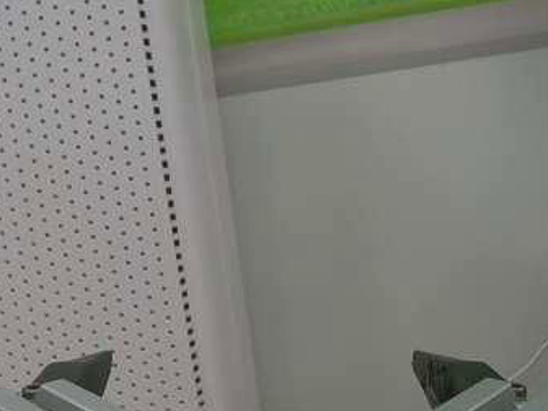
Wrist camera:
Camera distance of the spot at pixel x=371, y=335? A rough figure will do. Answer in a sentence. The distance between the lens and the spot at pixel x=371, y=335 is 117 cm.
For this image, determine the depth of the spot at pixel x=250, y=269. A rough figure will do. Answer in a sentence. The distance between the lens and the spot at pixel x=250, y=269 is 116 cm.
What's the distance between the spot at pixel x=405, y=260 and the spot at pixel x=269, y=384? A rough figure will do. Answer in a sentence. Taking depth into account, the spot at pixel x=405, y=260 and the spot at pixel x=269, y=384 are 34 cm apart.
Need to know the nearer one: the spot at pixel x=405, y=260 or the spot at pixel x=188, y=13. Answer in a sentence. Comparing the spot at pixel x=405, y=260 with the spot at pixel x=188, y=13, the nearer to the camera is the spot at pixel x=188, y=13.
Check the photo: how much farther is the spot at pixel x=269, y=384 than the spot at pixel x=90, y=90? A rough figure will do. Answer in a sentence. Subtracting the depth of the spot at pixel x=90, y=90 from that of the spot at pixel x=269, y=384 gives 54 cm.
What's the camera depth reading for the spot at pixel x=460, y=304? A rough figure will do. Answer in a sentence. Seen from the camera, the spot at pixel x=460, y=304 lies at a depth of 115 cm.
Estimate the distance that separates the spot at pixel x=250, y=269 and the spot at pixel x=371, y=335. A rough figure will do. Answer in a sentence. The real-world distance between the spot at pixel x=250, y=269 and the spot at pixel x=371, y=335 is approximately 25 cm.
